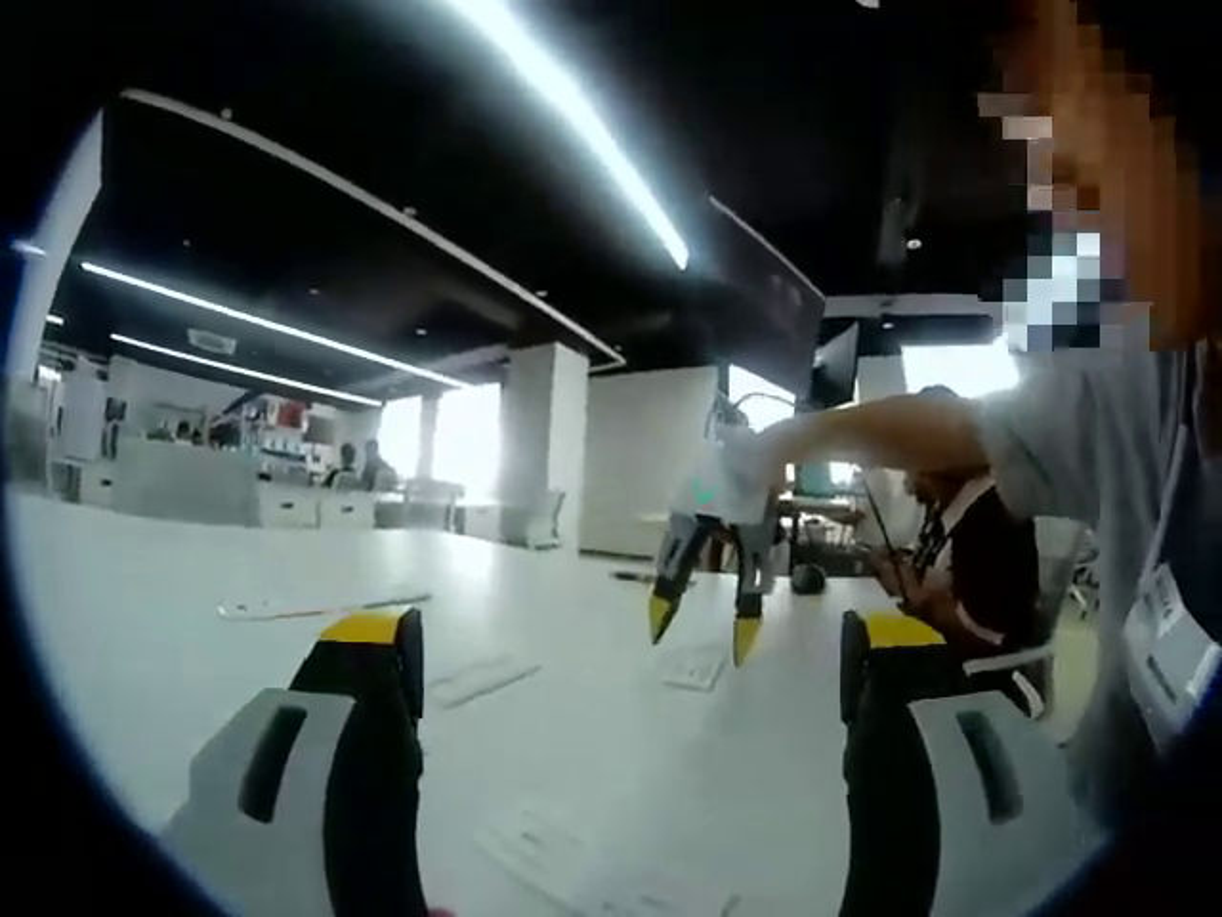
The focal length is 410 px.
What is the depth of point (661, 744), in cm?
20.1
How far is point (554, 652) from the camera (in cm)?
35.1
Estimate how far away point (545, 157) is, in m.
2.077
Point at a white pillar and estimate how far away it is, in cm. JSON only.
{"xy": [545, 383], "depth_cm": 454.9}
